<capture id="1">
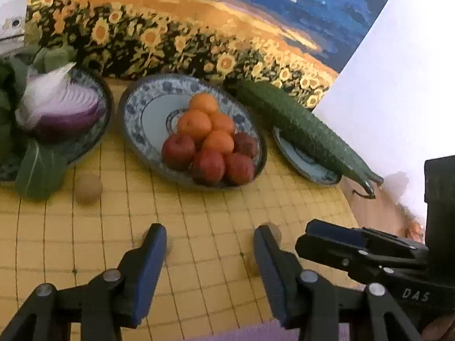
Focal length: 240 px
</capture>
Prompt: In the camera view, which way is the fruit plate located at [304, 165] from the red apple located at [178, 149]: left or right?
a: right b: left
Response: a

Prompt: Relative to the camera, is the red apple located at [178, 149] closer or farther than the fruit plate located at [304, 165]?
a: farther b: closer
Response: b

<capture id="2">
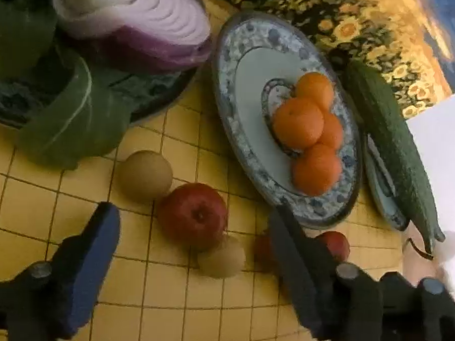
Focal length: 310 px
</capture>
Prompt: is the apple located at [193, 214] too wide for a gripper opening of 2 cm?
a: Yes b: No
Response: a

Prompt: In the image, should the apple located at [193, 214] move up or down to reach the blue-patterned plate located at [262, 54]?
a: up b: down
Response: a

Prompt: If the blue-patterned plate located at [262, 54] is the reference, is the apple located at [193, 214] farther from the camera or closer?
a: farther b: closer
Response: b

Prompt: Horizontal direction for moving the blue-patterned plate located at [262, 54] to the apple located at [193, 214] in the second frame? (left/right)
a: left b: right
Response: a

